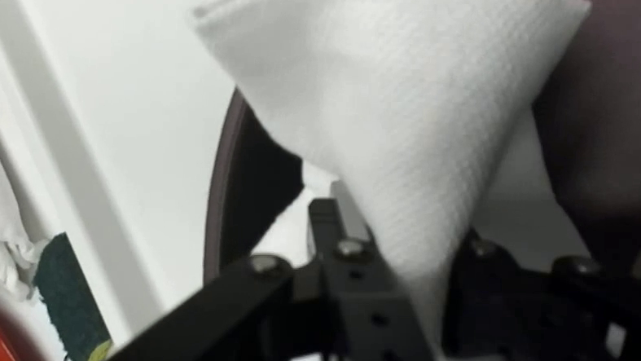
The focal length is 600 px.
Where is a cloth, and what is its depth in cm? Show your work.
Pixel: (388, 49)
Opposite edges: (194, 27), (498, 158)
Size in pixels = sqrt((498 - 194)^2 + (158 - 27)^2) = 331 px
Physical size ≈ 7.4 cm
Depth = focal length * physical size / size in pixels = 600 * 7.4 / 331 = 13.4 cm
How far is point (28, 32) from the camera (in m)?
0.35
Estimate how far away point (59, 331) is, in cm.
32.4
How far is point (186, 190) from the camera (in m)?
0.29
